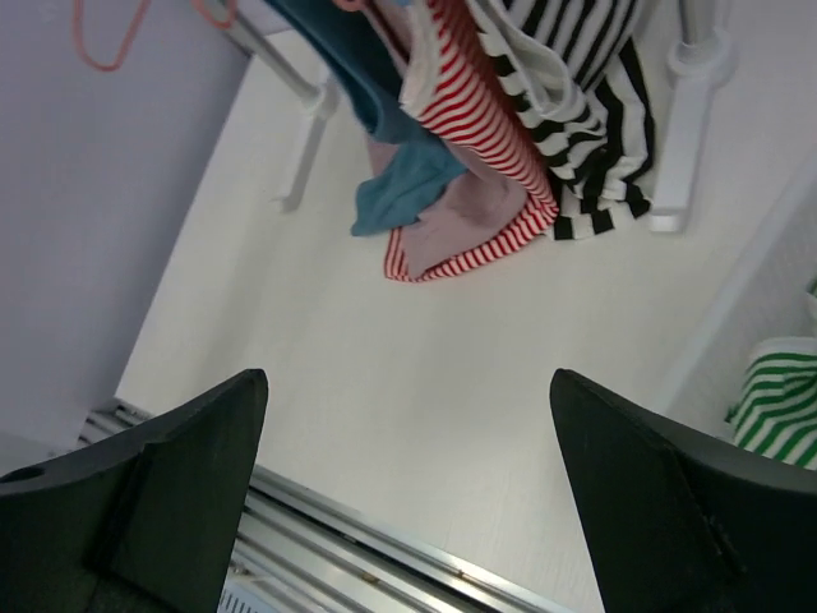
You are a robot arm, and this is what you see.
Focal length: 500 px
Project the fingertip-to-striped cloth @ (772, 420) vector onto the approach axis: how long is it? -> Approx. 6.4 cm
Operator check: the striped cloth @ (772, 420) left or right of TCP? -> Right
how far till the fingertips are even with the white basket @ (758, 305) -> Approx. 14.0 cm
